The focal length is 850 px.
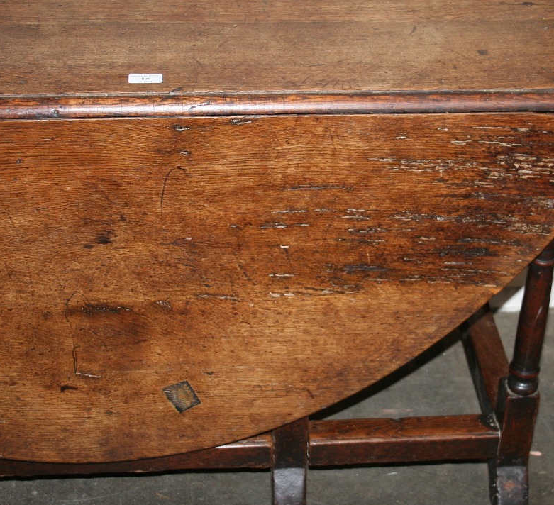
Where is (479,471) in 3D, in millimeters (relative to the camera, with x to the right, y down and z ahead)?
(433, 466, 1801)

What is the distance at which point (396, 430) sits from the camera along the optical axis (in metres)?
1.61

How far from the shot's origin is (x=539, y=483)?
1.77m

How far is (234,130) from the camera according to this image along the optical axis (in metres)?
1.17

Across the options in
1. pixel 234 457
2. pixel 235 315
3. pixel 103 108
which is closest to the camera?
pixel 103 108

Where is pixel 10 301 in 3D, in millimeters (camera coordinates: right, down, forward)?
(-412, 76, 1322)

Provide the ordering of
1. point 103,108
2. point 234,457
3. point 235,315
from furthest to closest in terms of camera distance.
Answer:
point 234,457, point 235,315, point 103,108

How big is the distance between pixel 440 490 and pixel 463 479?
0.20 feet

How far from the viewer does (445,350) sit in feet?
6.88

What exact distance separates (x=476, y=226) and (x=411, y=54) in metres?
0.28

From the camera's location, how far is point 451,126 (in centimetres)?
117

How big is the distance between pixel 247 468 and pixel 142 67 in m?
0.92

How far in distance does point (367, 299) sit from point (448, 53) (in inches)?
15.8

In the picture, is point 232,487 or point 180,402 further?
point 232,487

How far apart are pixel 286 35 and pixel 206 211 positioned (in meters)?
0.30

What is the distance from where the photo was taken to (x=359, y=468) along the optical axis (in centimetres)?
182

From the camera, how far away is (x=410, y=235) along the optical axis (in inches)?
50.6

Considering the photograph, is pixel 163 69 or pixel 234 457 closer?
pixel 163 69

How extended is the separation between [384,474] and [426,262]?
0.66 metres

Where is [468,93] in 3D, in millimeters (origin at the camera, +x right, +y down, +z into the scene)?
(264, -219, 1156)

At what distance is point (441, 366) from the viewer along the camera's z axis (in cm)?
206

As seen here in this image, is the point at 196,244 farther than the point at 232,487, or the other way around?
the point at 232,487

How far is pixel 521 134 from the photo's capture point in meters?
1.18
